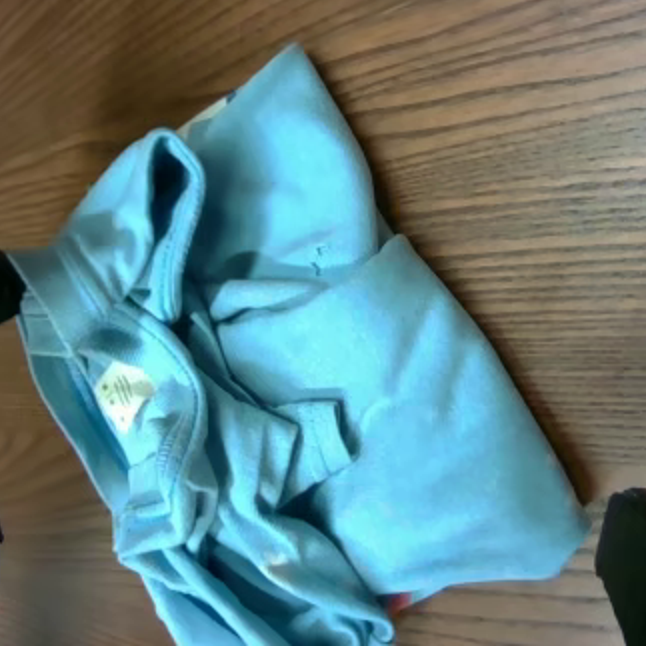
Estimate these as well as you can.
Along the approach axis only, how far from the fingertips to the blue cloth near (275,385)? 12.8 centimetres along the approach axis.
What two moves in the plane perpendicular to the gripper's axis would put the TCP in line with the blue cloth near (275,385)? Move 0.9 centimetres left and 6.1 centimetres down.
